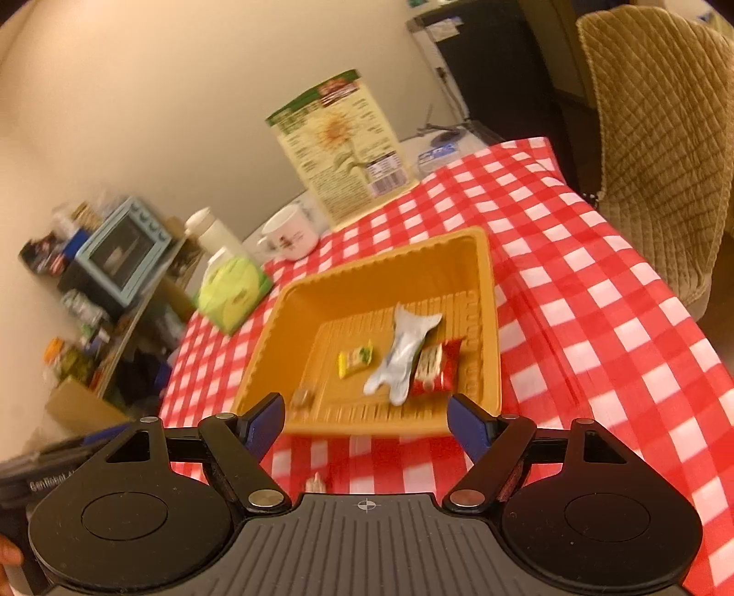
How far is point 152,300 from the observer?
1209mm

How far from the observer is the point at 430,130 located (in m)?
0.72

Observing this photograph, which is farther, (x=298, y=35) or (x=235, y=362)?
(x=298, y=35)

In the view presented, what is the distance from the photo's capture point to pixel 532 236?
37.3 cm

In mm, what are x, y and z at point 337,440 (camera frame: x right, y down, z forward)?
(-29, 125, 333)

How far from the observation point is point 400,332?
34.9 cm

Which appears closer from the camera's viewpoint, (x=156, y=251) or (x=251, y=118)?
(x=251, y=118)

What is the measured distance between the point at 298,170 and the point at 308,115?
0.11 metres

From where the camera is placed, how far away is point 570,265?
1.042 feet

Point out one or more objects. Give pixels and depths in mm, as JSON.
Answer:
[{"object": "orange tray", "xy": [486, 284], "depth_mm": 281}]

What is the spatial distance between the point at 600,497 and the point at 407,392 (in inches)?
10.29

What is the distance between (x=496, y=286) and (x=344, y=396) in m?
0.20

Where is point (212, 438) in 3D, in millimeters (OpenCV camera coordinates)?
(-40, 31, 78)

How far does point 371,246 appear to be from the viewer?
53.6 centimetres

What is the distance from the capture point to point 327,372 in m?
0.40

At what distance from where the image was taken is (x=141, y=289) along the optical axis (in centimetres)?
113.4

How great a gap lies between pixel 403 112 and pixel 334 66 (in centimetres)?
30.7

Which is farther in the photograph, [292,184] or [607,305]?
[292,184]
